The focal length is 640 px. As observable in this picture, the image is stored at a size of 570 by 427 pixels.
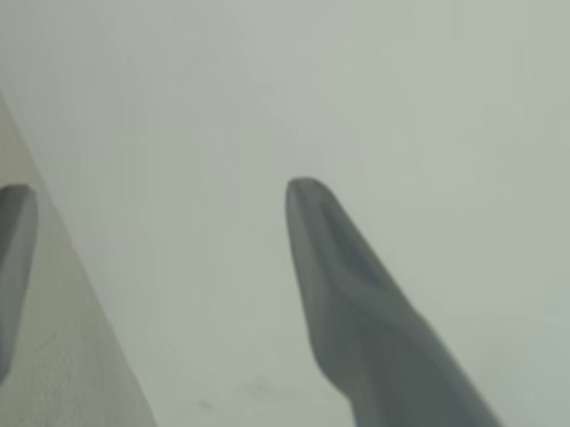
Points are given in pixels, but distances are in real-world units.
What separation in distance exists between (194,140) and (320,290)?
59.9 cm

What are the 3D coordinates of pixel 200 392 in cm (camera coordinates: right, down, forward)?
(-13.2, 27.2, 98.4)

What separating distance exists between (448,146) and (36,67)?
45.2 centimetres

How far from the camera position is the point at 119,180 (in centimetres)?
69.1

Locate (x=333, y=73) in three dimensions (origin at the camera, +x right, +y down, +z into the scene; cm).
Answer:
(4.7, -14.2, 65.0)

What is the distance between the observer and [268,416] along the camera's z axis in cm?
104.8

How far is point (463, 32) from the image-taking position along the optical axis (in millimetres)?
647

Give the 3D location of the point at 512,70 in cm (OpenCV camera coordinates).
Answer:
(23.1, -14.8, 68.7)

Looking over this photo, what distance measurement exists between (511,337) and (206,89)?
2.016 ft

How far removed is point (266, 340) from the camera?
926 millimetres

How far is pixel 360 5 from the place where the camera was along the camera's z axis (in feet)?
1.989

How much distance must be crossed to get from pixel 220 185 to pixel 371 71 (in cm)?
20.5

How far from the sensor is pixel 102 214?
2.363ft

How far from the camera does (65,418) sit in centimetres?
39.8

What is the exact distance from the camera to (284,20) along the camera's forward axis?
600 millimetres

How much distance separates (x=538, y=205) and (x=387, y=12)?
13.51 inches

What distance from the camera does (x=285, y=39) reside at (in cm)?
61.4
